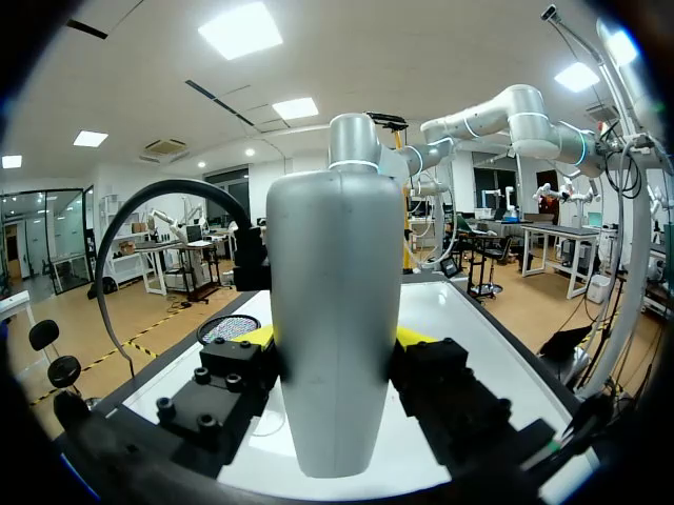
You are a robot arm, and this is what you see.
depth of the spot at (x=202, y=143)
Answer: 3.45 m
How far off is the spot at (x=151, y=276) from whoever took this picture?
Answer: 3.64 m
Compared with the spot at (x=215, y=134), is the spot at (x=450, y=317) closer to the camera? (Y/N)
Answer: Y
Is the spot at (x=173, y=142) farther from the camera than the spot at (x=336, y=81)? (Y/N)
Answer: Y
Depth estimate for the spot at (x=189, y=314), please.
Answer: 2.04 m
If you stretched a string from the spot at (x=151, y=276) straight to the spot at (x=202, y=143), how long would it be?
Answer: 3.09 m
